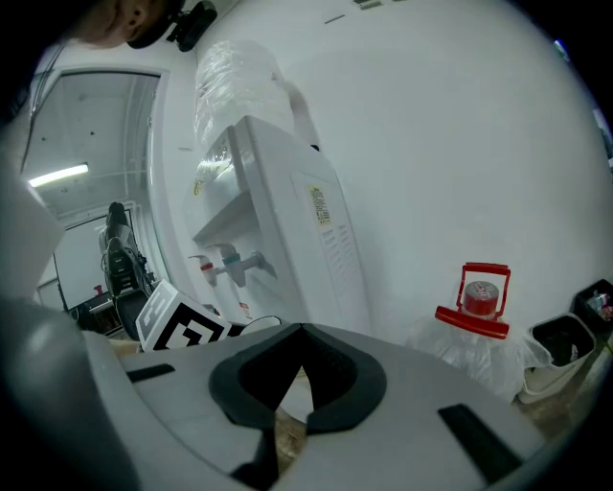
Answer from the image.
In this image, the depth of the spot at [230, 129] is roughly 14.1 cm.
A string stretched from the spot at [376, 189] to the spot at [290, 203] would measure 26.3 cm.
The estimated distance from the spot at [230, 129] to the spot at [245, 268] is 19.2 cm.
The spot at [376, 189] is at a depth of 32.6 cm.
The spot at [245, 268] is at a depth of 20.6 cm.
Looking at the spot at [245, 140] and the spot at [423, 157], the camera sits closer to the spot at [245, 140].
